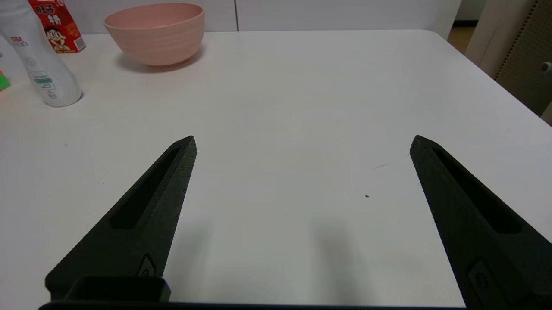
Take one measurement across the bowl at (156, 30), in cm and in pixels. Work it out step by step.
Real size: about 13.1 cm
Edge pixels: (110, 34), (203, 34)
Size in the image = 203 - 110 = 93 px
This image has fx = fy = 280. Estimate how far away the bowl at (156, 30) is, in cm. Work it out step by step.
Distance = focal length * real size / size in the image = 280 * 13.1 / 93 = 39.4 cm
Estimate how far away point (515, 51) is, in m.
0.737
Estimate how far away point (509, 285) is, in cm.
6.2
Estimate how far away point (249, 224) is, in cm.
22.4
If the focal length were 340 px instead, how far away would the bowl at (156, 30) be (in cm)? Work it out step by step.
Distance = focal length * real size / size in the image = 340 * 13.1 / 93 = 47.9 cm
